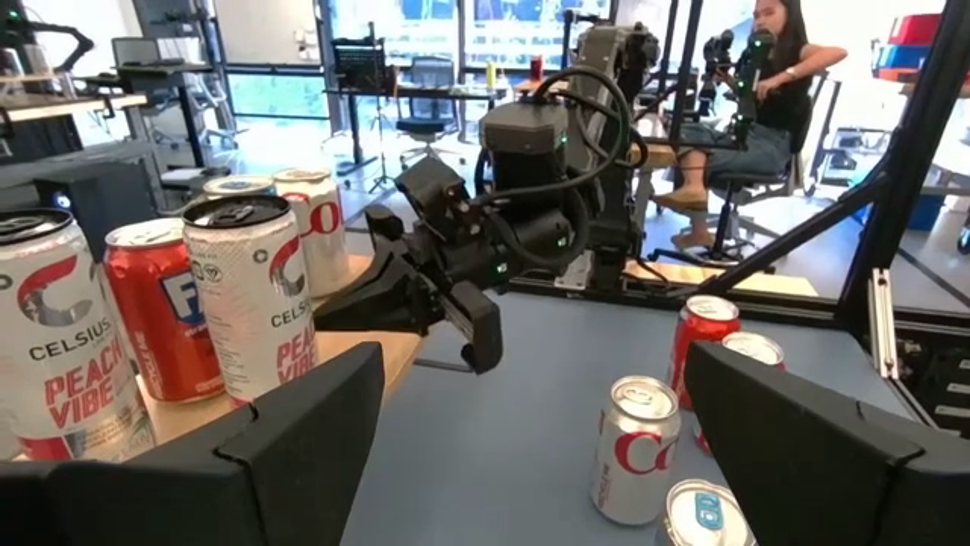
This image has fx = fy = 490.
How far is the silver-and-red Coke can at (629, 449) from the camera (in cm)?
39.2
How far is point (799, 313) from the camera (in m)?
0.760
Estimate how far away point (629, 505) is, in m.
0.425
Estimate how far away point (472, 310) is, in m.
0.303
